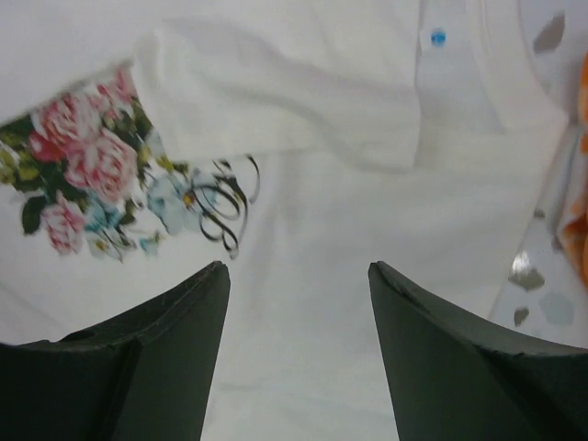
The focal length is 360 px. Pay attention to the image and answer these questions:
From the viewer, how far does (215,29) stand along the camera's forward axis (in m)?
0.26

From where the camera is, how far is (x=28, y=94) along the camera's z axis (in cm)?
31.8

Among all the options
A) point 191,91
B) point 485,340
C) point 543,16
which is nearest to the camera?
point 485,340

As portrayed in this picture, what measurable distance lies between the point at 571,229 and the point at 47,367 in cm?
25.1

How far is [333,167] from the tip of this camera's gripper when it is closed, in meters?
0.12

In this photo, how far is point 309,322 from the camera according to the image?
0.910ft

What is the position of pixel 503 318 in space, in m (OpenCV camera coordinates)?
(0.135, 0.061, 0.238)

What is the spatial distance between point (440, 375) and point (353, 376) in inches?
8.53

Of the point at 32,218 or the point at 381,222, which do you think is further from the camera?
the point at 32,218

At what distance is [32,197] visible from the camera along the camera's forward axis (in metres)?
0.34

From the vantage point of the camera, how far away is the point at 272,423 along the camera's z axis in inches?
11.87

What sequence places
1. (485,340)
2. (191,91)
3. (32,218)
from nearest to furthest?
(485,340)
(191,91)
(32,218)

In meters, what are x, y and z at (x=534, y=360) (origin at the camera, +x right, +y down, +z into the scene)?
(0.029, 0.017, 0.045)

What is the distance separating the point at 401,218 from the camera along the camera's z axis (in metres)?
0.25

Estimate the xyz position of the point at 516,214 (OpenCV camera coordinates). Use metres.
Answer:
(0.136, -0.007, 0.227)

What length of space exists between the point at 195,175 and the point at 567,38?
0.26 m

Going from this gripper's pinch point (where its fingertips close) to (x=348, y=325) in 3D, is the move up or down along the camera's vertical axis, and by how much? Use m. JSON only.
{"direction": "down", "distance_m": 0.056}

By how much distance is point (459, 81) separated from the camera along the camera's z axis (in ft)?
0.73

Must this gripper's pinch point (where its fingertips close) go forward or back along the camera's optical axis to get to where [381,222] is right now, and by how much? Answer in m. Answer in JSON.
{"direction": "forward", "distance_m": 0.101}

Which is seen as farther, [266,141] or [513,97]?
[266,141]

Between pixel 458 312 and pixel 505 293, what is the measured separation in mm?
174

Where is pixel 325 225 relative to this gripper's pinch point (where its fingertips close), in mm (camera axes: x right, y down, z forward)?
(19, -18, 113)

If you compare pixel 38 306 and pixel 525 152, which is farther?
pixel 38 306

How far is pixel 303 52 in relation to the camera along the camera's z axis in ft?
0.81

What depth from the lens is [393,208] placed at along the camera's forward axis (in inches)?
9.73

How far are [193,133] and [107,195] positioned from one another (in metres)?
0.10

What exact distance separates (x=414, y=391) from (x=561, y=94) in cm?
20.9
